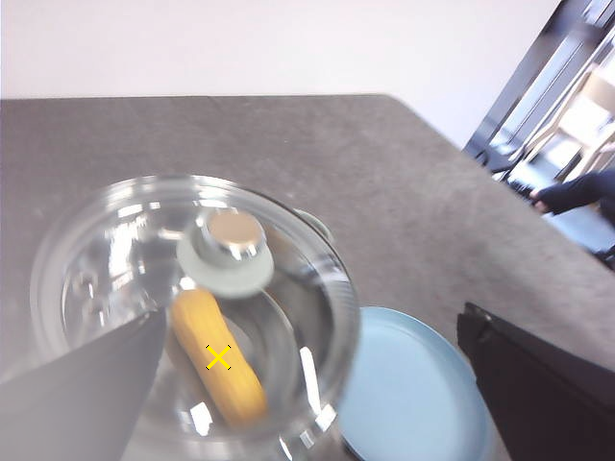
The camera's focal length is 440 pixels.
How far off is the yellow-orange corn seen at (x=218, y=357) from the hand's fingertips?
The yellow-orange corn seen at (x=218, y=357) is located 8.3 in from the end effector's fingertips.
